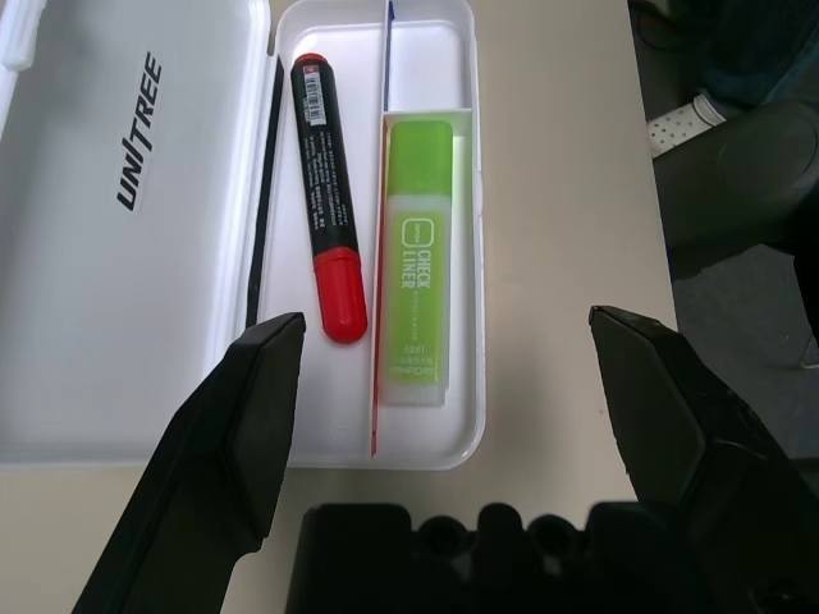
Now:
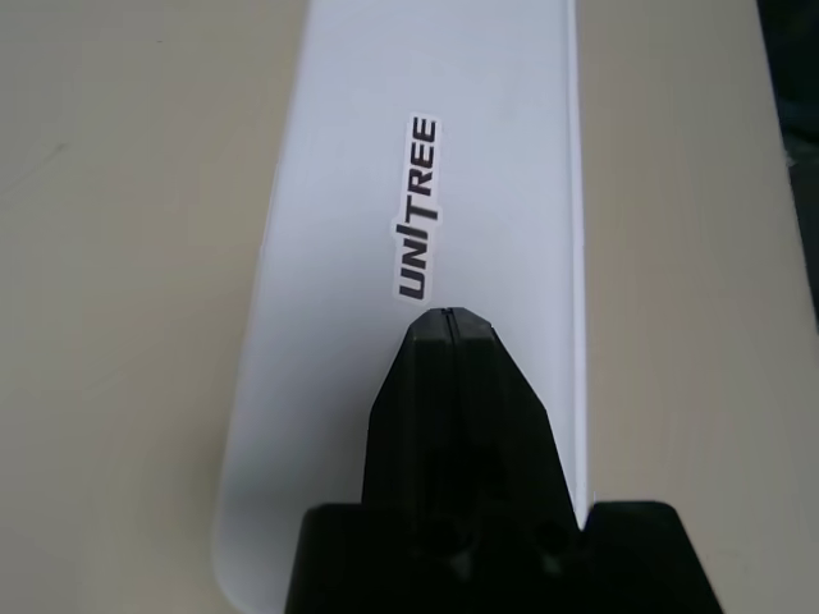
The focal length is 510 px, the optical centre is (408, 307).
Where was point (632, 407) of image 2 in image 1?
[527, 316]
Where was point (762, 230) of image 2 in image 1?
[620, 181]
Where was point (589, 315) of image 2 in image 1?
[494, 253]
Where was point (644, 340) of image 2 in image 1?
[534, 268]
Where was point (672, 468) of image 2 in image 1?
[556, 356]
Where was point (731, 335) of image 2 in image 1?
[597, 259]
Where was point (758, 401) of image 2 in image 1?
[616, 304]
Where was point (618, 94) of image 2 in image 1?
[513, 84]
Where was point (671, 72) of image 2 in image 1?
[553, 65]
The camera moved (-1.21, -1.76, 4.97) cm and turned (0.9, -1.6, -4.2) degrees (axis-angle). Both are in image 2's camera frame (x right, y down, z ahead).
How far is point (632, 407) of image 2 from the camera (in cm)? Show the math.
Match in image 1: (527, 316)
Lens distortion: small
Corrected for the turn = (527, 316) rotated by (-0.9, 1.6, 4.2) degrees = (541, 333)
Parallax in x = 541 - 632 = -91 px
Pixels from centre = 541 - 408 = 133 px
Depth = (focal length · move right - pixels from centre · move ahead) / parallax = (510 · (-1.21) - 133 · 4.97) / (-91) = (-617.1 - 661.01) / (-91) = -1278.11 / (-91) = 14.0 cm
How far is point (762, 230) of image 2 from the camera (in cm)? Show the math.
Match in image 1: (620, 181)
Lens distortion: small
Corrected for the turn = (620, 181) rotated by (-0.9, 1.6, 4.2) degrees = (645, 204)
Parallax in x = 645 - 762 = -117 px
Pixels from centre = 645 - 408 = 237 px
Depth = (focal length · move right - pixels from centre · move ahead) / parallax = (510 · (-1.21) - 237 · 4.97) / (-117) = (-617.1 - 1177.89) / (-117) = -1794.99 / (-117) = 15.3 cm
